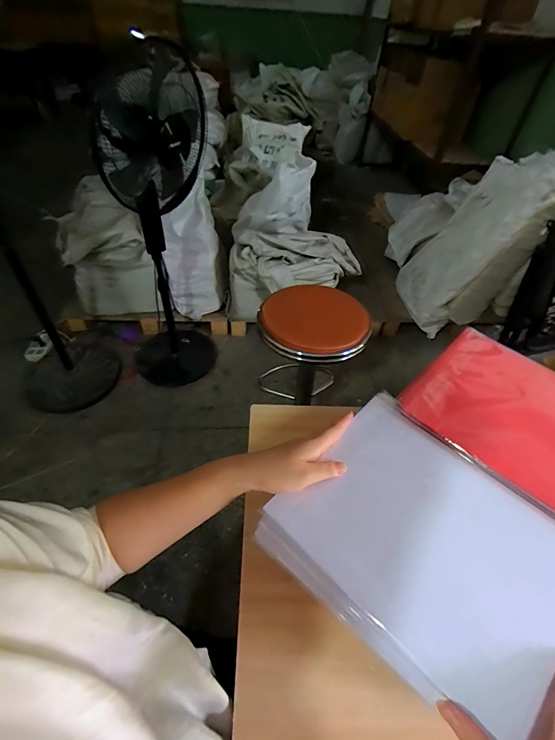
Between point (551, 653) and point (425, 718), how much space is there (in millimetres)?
167

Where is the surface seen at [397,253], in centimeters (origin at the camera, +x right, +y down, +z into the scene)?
(75.0, -72.8, 219.2)

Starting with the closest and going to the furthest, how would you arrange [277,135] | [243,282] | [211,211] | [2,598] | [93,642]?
1. [2,598]
2. [93,642]
3. [243,282]
4. [211,211]
5. [277,135]

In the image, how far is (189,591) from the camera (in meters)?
1.123

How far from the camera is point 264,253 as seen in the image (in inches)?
66.31

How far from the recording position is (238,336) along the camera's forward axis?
6.377 ft

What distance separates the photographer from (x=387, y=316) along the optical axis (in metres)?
1.951

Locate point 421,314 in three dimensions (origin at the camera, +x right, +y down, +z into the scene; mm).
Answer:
(815, -316, 1987)

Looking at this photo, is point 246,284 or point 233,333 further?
point 233,333

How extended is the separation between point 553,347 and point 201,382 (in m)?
1.997

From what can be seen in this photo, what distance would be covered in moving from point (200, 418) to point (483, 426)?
1.332 meters

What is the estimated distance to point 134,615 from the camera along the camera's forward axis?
12.99 inches

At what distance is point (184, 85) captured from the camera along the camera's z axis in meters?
1.106

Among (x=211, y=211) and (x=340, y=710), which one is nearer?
(x=340, y=710)

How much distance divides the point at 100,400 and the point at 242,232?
1.054 meters

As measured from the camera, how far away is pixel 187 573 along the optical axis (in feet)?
3.834

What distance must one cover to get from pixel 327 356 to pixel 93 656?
723 millimetres

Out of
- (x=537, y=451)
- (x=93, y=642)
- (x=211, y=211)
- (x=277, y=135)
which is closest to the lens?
(x=93, y=642)

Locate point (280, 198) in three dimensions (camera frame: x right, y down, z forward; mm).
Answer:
(15, -774, 1586)

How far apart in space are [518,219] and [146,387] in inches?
73.56

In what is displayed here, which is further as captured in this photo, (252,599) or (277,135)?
(277,135)

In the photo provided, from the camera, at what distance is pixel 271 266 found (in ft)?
5.327

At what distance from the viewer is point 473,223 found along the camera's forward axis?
5.768ft
